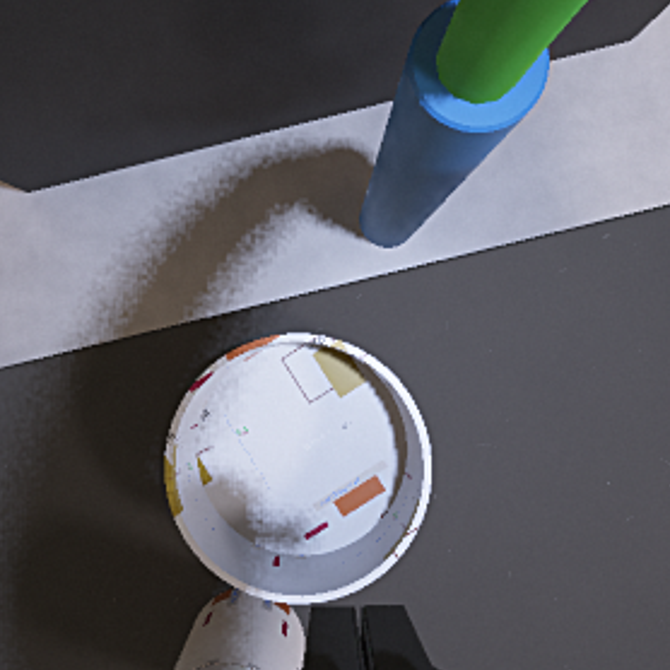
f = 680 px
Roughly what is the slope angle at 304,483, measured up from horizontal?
around 0°

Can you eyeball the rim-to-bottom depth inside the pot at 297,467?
around 6.1 centimeters

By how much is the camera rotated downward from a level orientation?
around 89°

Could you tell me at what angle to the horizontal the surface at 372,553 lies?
around 87°

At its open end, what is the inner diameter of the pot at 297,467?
around 14.1 centimeters

